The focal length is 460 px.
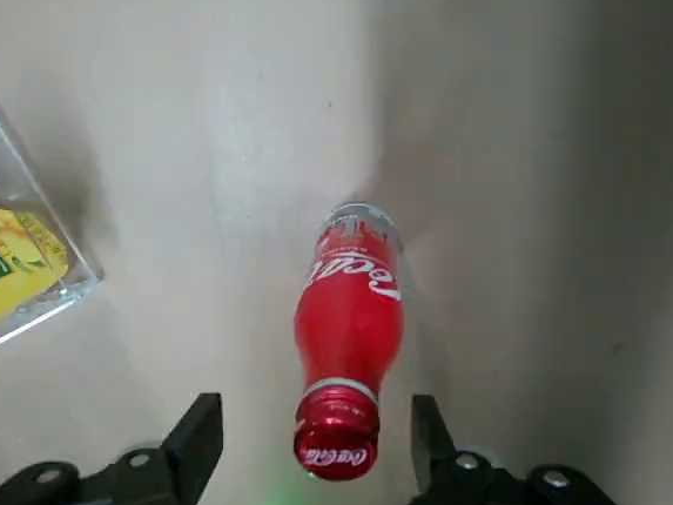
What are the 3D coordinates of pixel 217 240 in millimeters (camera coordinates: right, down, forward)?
(-84, -9, 323)

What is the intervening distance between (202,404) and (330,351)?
0.054 meters

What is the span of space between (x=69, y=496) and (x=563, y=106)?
0.292 meters

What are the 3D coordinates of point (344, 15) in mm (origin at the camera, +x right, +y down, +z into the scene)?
(5, -135, 261)

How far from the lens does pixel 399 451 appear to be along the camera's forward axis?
38.3 centimetres

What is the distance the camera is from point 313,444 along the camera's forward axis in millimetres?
143

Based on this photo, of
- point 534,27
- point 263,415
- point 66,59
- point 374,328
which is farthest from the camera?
point 263,415

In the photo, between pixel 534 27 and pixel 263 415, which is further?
pixel 263 415

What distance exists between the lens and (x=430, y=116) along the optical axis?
278 millimetres

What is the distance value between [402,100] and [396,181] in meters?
0.050

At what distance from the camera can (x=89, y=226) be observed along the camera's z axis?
329mm

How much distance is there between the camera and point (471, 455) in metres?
0.102

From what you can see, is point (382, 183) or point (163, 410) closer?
point (382, 183)

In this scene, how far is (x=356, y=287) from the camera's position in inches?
7.87

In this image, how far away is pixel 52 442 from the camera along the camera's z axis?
41.8 cm

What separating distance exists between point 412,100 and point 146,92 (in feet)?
0.544

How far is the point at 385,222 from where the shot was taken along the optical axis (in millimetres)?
297

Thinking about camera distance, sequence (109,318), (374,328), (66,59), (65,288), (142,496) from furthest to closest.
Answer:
(109,318), (65,288), (66,59), (374,328), (142,496)

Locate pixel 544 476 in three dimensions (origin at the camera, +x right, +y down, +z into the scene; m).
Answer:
(0.045, 0.048, 0.095)

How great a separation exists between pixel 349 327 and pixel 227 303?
0.602 feet

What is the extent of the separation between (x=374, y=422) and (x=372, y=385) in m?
0.016

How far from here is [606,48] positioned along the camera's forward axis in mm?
254

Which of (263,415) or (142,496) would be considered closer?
(142,496)
